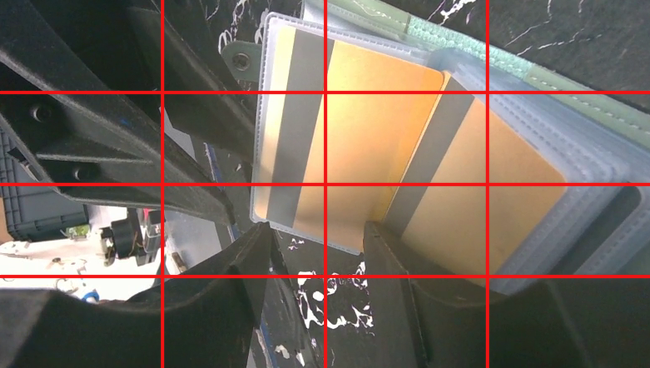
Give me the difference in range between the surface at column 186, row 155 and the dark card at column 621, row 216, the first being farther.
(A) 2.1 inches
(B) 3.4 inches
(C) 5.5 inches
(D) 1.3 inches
(A)
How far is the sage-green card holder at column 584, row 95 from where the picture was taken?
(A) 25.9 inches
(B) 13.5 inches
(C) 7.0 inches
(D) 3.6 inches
(D)
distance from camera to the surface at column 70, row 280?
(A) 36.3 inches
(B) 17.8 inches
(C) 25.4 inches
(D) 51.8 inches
(A)
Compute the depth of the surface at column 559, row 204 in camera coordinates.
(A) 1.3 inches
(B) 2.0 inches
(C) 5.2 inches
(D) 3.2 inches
(D)
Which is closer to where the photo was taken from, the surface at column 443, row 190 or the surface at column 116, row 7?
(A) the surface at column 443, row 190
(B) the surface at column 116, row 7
(A)
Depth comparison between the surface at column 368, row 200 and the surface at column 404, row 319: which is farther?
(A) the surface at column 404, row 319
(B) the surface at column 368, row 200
(B)
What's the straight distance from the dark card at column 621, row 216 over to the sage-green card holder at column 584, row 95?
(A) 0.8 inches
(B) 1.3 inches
(B)
